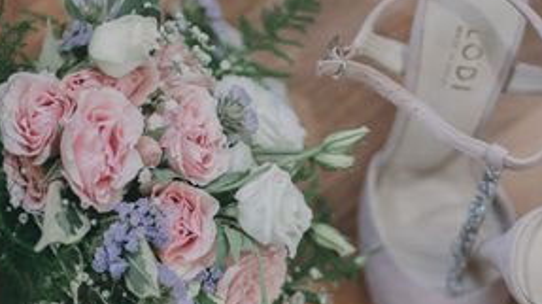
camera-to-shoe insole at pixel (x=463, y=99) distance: 63.1 cm
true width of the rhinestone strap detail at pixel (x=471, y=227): 1.1 cm
